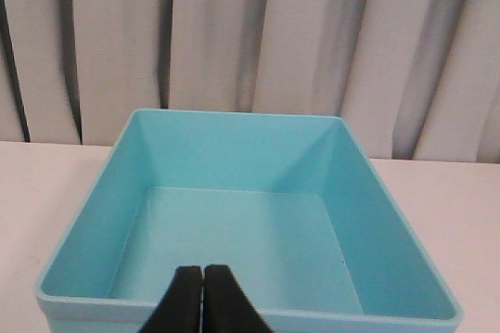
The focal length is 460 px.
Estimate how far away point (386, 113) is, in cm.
62.1
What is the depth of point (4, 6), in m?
0.598
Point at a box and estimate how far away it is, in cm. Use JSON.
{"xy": [245, 228], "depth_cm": 49.6}
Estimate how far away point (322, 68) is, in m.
0.596
